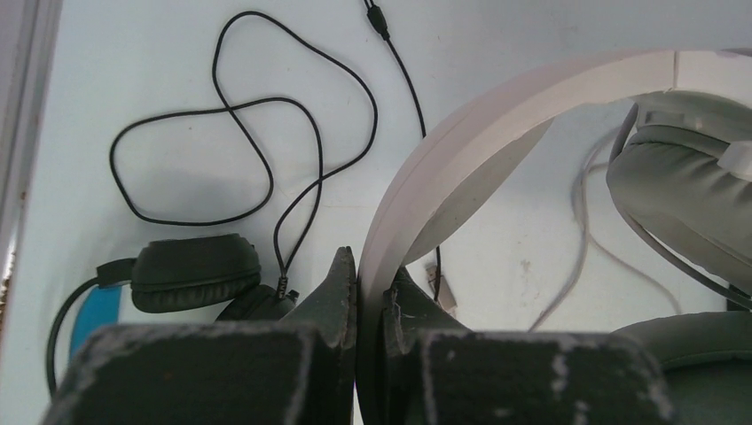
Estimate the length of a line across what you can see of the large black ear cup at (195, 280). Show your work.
Real span ≈ 5.1 cm
Endpoints: (191, 239), (198, 306)
Span in pixels = sqrt((198 - 191)^2 + (306 - 239)^2) = 67 px
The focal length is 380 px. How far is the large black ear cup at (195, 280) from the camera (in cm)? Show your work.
Distance from the camera = focal length * real span / span in pixels = 380 * 5.1 / 67 = 28.9 cm
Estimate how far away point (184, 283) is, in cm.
27.8
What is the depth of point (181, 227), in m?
0.373
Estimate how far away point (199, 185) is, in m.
0.376
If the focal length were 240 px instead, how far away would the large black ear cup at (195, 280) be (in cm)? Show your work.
Distance from the camera = focal length * real span / span in pixels = 240 * 5.1 / 67 = 18.3 cm
